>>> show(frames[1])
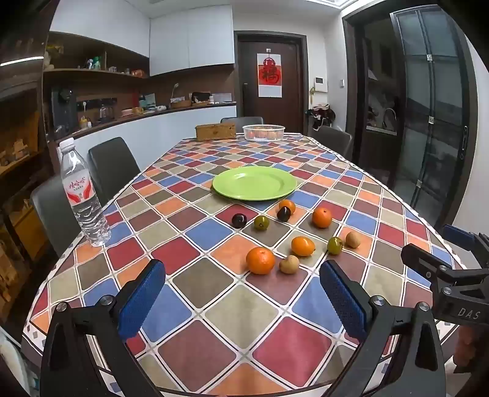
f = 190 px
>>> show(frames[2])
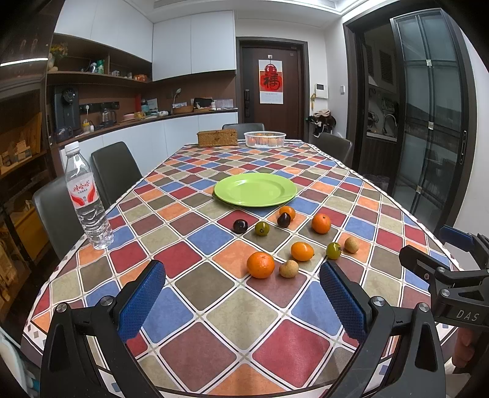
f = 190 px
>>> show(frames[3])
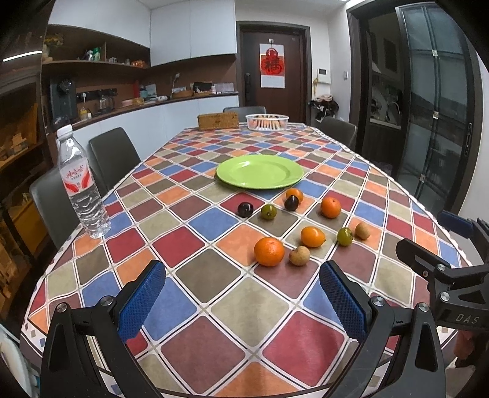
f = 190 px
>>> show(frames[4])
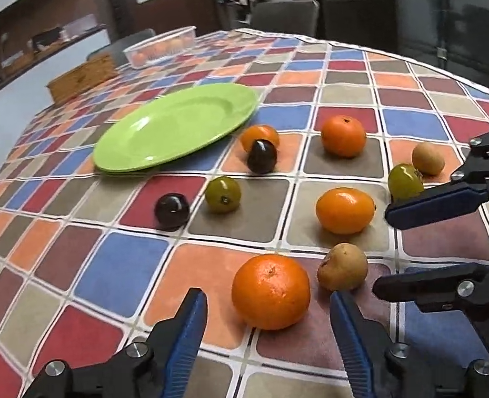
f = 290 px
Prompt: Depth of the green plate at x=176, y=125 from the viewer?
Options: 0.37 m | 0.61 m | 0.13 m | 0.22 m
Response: 0.37 m

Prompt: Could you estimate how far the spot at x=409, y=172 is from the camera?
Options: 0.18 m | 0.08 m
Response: 0.18 m

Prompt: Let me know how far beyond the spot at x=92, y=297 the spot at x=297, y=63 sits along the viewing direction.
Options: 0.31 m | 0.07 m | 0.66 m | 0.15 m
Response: 0.31 m

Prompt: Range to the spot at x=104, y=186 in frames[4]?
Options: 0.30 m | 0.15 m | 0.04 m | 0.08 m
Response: 0.30 m

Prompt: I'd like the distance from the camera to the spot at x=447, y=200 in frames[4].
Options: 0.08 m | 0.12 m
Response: 0.12 m

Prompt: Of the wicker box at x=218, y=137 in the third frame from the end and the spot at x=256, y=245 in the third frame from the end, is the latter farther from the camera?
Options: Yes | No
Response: No

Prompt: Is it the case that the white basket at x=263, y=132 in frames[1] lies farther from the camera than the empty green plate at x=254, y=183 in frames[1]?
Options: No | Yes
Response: Yes

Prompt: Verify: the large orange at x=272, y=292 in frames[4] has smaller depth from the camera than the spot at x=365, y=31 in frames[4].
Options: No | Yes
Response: Yes

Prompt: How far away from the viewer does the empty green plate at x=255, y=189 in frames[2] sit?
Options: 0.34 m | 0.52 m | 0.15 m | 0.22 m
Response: 0.52 m

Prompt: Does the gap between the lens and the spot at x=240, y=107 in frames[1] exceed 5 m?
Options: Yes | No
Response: No

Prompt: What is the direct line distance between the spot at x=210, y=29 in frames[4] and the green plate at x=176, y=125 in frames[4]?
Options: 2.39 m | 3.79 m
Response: 2.39 m

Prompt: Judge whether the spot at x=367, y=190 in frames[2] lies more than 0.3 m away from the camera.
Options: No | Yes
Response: Yes

